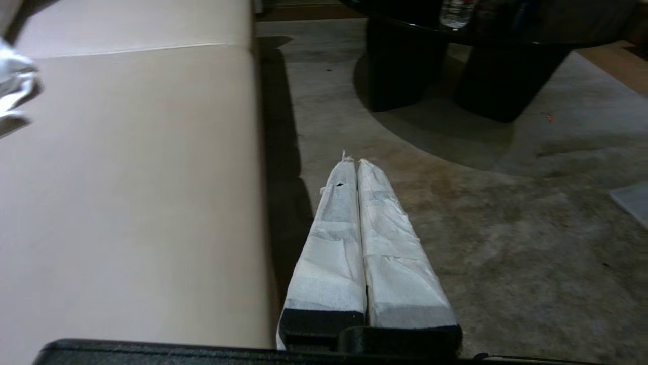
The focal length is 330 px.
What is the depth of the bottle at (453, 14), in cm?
72.2
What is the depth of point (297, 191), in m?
0.995
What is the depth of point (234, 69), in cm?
63.2
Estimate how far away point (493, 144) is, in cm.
117.1
